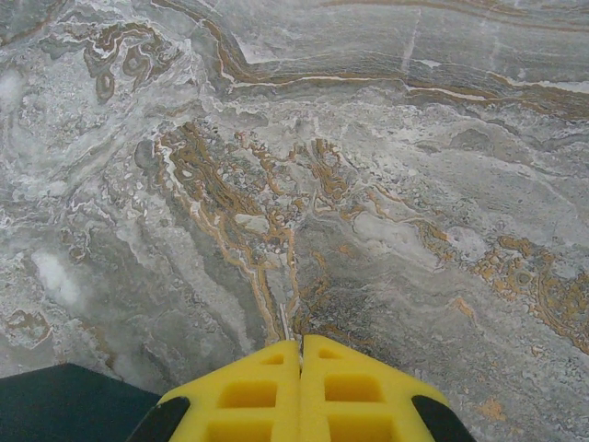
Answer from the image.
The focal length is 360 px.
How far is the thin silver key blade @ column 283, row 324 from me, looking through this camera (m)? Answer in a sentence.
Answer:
Measured from the camera, the thin silver key blade @ column 283, row 324 is 0.153 m away.
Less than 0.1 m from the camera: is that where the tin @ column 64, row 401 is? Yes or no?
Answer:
No
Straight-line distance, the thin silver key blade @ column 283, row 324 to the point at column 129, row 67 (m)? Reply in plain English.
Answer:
Straight-line distance, the thin silver key blade @ column 283, row 324 to the point at column 129, row 67: 0.155 m.
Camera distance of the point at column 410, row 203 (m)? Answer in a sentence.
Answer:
From the viewpoint of this photo, the point at column 410, row 203 is 0.159 m away.
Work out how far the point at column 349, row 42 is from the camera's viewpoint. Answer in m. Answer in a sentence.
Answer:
The estimated depth of the point at column 349, row 42 from the camera is 0.179 m.
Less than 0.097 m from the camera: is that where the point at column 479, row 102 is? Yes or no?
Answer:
No
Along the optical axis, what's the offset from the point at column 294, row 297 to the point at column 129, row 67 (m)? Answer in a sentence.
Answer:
The extra depth of the point at column 129, row 67 over the point at column 294, row 297 is 0.035 m.
